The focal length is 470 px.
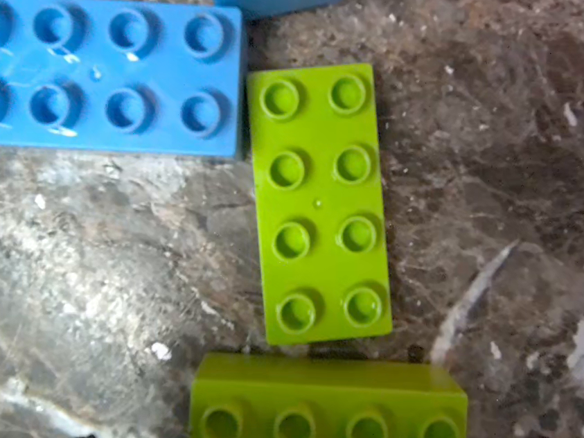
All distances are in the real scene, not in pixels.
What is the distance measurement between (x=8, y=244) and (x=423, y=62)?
119 mm

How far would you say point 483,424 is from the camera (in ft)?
0.420

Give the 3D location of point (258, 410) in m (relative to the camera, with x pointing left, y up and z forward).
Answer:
(0.007, -0.040, 0.107)

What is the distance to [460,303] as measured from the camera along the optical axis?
12.6 centimetres

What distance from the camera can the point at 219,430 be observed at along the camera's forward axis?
10.7 centimetres

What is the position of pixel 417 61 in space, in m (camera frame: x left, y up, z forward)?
(-0.034, 0.040, 0.123)

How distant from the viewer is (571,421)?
5.04 inches

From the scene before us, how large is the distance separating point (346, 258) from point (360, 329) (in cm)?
1.7

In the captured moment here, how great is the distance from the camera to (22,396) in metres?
0.127

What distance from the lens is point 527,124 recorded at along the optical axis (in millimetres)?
124

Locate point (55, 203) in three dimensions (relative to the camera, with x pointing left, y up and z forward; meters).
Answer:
(0.062, 0.004, 0.125)

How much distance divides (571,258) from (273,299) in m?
0.082

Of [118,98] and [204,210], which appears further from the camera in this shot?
[204,210]

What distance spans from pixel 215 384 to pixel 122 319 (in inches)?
1.38

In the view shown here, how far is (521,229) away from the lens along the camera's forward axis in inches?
4.93

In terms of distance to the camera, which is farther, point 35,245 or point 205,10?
point 35,245

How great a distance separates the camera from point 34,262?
0.125m

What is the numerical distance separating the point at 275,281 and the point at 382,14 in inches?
2.84

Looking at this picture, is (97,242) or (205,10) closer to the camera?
(205,10)

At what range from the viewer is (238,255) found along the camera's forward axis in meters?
0.126

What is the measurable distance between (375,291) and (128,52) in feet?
0.248
